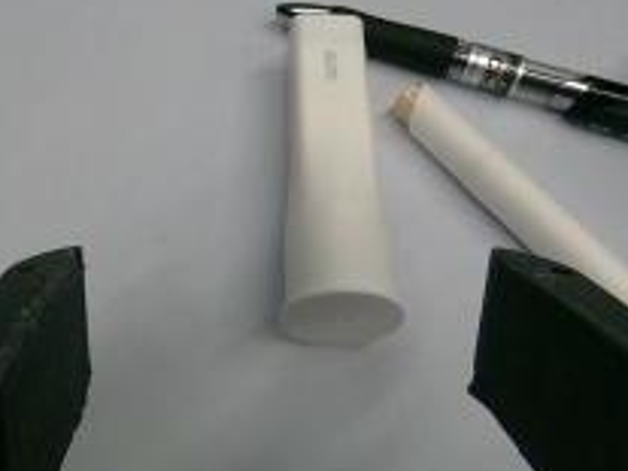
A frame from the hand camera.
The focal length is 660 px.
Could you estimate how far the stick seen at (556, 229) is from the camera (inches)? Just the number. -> 6.6
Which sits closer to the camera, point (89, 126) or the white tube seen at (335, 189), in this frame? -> white tube seen at (335, 189)
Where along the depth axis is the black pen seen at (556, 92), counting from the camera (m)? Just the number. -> 0.195
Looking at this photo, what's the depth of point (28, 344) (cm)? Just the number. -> 7.0
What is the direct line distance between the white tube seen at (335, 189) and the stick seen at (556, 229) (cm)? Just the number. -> 5.7
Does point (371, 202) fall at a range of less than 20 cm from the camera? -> Yes.
